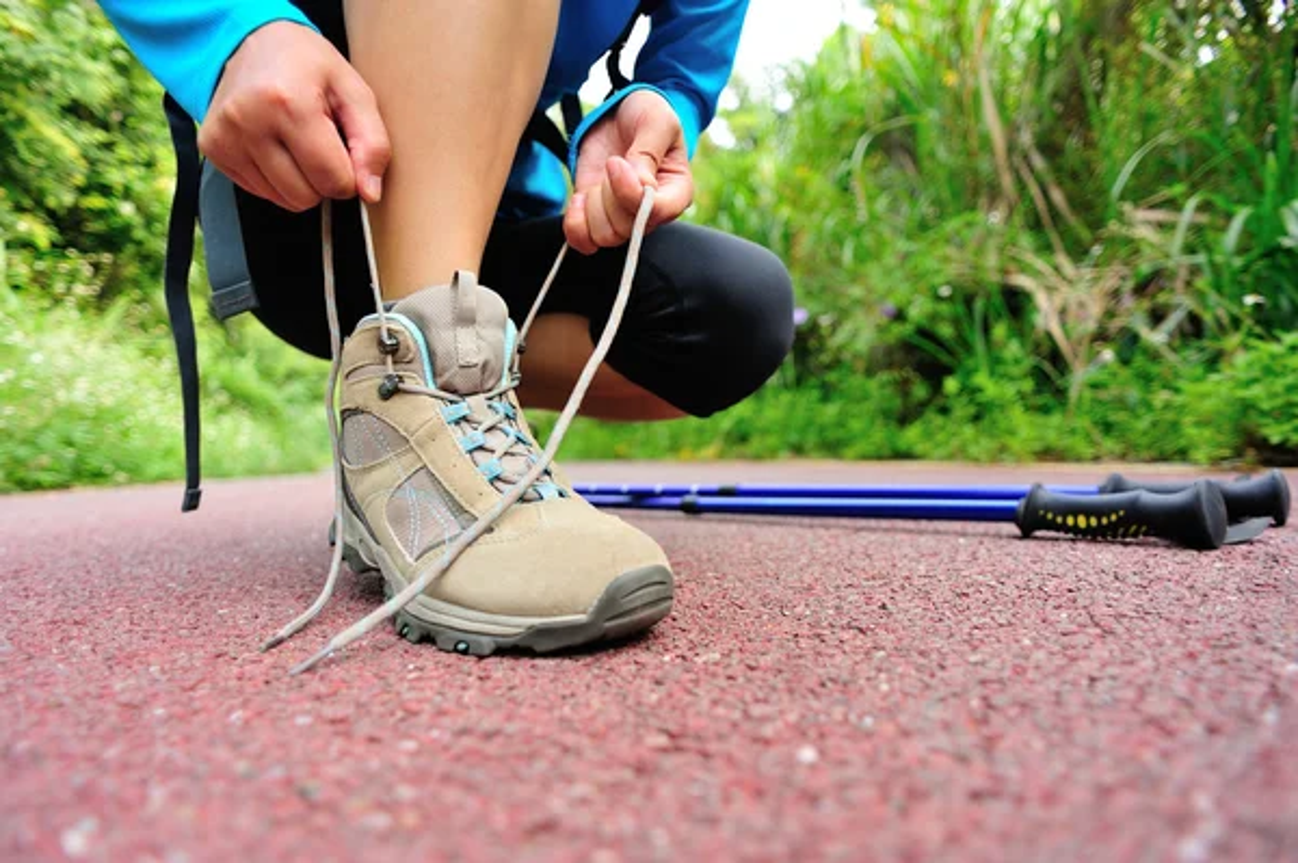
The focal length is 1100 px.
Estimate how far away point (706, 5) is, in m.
0.73
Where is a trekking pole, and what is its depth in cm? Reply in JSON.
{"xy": [1236, 496], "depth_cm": 68.2}
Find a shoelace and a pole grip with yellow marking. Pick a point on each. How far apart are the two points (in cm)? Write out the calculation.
Shoelace: at (440, 394), depth ≈ 51.1 cm
Pole grip with yellow marking: at (1130, 515), depth ≈ 64.0 cm
Offset across the image ≈ 38.3 cm
Depth offset = 64.0 - 51.1 = 12.9 cm
Total distance = √(offset across the image² + depth offset²) = √(38.3² + 12.9²) = 40.4 cm
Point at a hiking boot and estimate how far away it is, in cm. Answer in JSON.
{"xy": [466, 472], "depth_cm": 49.7}
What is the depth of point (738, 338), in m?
0.69
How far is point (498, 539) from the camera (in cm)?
47.9
